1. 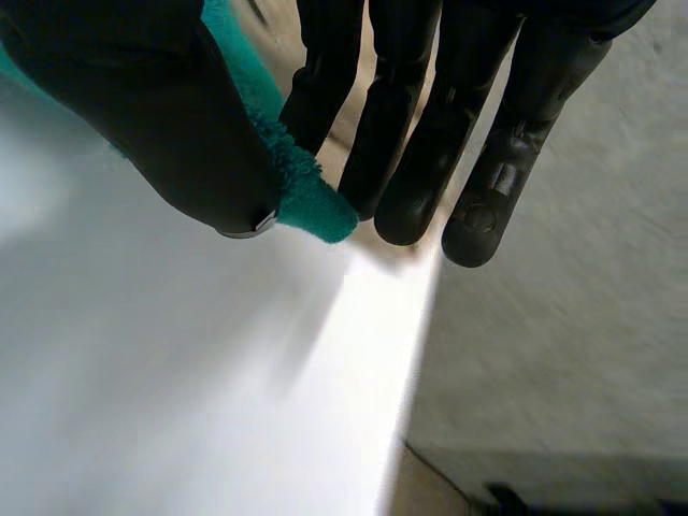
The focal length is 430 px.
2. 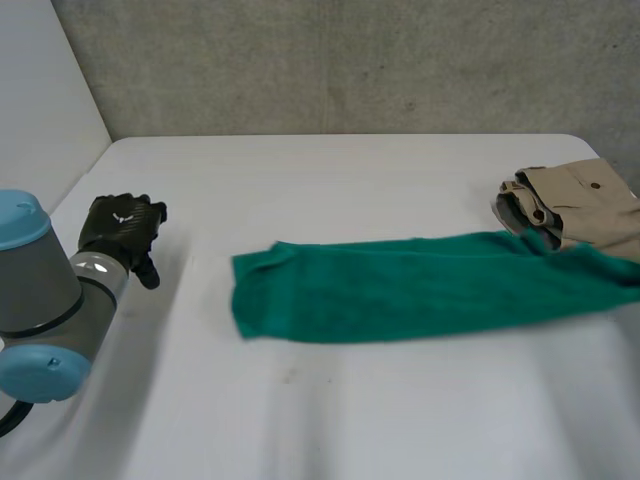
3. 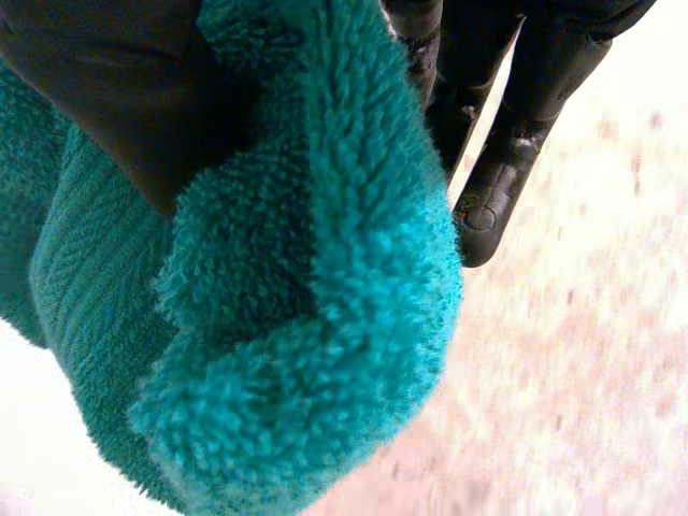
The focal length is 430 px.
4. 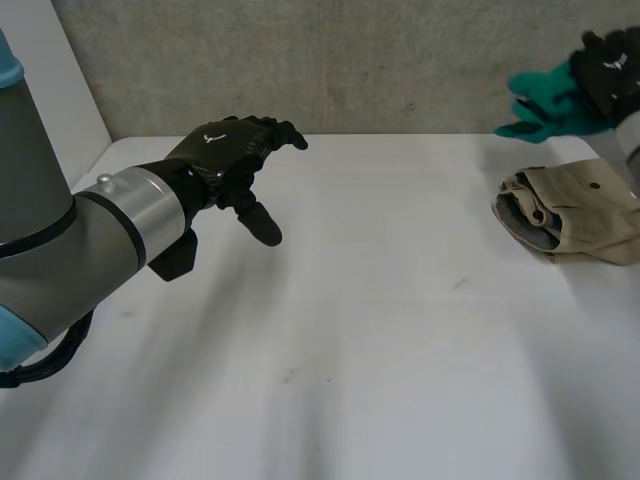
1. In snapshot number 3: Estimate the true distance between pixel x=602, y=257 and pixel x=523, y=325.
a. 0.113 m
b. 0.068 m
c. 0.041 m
a
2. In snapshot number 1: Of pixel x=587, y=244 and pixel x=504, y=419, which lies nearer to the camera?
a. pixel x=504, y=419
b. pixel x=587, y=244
b
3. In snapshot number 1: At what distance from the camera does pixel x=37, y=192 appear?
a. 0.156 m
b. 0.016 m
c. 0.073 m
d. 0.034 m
a
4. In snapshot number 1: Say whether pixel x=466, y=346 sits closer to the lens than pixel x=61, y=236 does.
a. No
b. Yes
a
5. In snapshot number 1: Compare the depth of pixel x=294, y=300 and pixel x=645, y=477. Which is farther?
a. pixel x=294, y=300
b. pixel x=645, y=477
b
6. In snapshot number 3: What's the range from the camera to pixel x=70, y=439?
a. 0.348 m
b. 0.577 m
a
